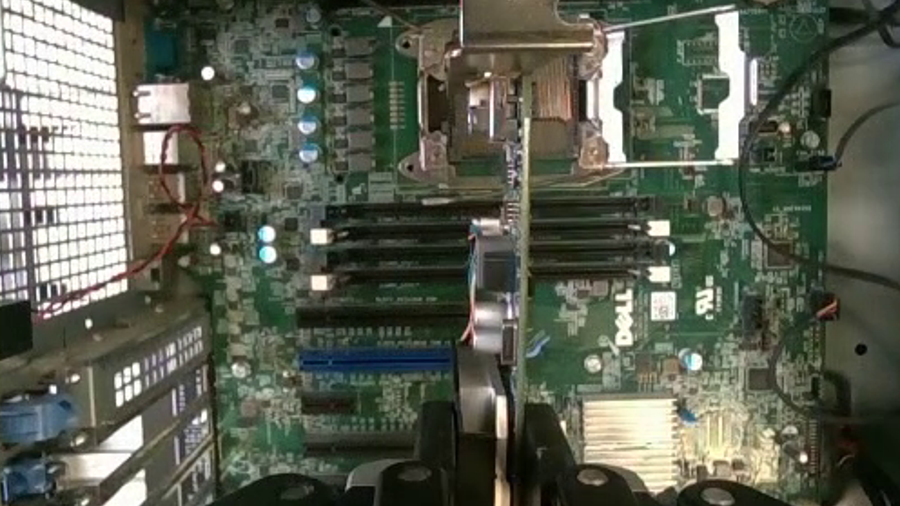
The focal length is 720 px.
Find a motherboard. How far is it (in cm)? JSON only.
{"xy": [354, 178], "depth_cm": 32.6}
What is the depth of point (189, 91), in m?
0.30
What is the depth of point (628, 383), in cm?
32.8
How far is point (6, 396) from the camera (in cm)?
21.3
